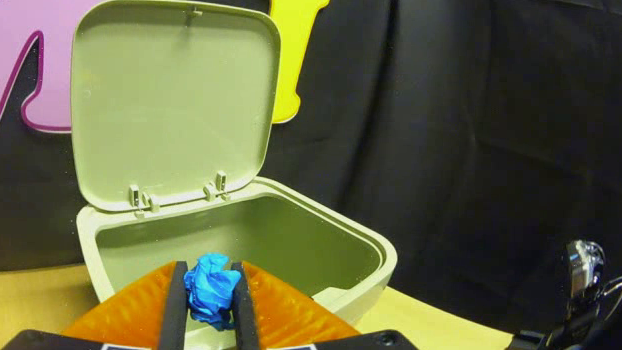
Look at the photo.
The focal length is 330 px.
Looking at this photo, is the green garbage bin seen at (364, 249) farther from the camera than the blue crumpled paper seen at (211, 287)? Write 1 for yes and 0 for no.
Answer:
1
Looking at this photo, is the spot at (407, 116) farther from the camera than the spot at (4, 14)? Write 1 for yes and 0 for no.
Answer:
1
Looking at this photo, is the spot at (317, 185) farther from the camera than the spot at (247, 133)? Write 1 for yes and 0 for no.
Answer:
1
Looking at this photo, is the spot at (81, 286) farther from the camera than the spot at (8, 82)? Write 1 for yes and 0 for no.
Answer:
1
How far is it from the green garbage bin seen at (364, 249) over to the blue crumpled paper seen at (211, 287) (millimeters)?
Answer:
148 millimetres
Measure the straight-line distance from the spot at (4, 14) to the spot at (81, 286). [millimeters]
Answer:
490 millimetres
